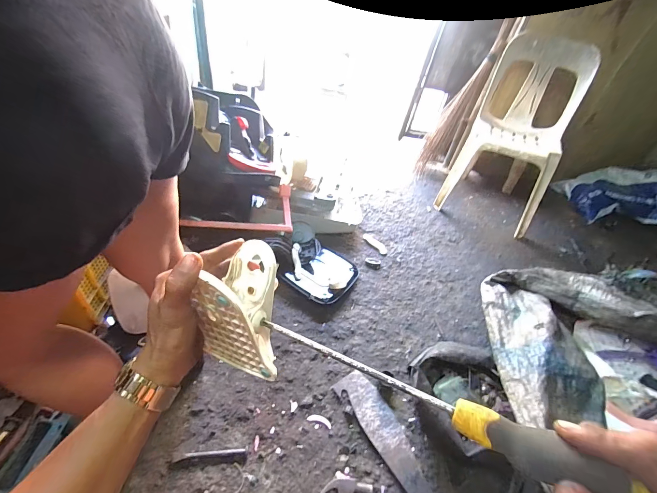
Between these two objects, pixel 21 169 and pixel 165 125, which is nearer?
pixel 21 169

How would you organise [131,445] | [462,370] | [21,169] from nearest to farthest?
[131,445] < [21,169] < [462,370]

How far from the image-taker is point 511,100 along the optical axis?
1.530 metres

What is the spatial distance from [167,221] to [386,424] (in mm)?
758

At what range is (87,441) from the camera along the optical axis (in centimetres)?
26.0

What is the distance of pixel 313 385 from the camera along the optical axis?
2.974ft

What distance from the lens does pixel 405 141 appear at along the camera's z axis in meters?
2.023

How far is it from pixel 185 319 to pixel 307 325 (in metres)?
0.787

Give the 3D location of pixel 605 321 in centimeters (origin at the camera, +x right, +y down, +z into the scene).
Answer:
(85.3, 23.0, 95.5)

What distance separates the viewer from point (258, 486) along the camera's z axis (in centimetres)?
71.8

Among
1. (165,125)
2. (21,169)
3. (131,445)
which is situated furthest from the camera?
(165,125)

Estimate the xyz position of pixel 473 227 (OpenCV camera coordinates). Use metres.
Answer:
(0.725, -0.093, 1.546)

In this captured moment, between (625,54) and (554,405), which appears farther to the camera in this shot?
(625,54)

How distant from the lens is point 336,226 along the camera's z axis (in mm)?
1334

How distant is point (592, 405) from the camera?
730 millimetres

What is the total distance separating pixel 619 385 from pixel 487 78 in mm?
1445

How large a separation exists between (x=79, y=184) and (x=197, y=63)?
1.625m

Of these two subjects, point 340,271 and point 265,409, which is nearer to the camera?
point 265,409

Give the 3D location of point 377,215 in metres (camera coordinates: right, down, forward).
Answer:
(0.240, -0.154, 1.533)

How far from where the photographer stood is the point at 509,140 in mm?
1454

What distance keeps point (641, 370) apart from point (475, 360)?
25.37 inches

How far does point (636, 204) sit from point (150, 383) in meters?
2.229

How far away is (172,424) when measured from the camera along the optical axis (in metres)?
0.763
